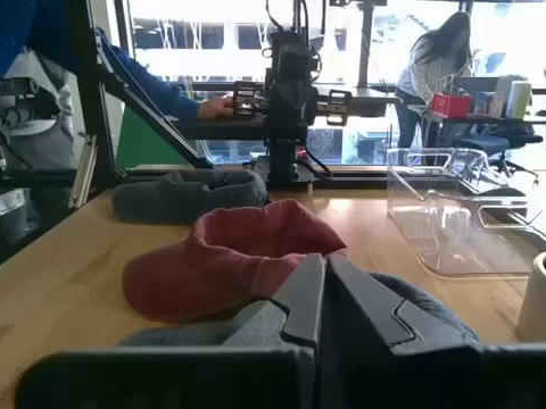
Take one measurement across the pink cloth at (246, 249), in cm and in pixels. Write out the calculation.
True size ≈ 22.7 cm
Opposite edges: (142, 314), (309, 211)
Apparent size = sqrt((309 - 142)^2 + (314 - 211)^2) = 196 px
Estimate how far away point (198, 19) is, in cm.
308.6
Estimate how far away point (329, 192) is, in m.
0.74
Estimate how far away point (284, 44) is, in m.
0.57
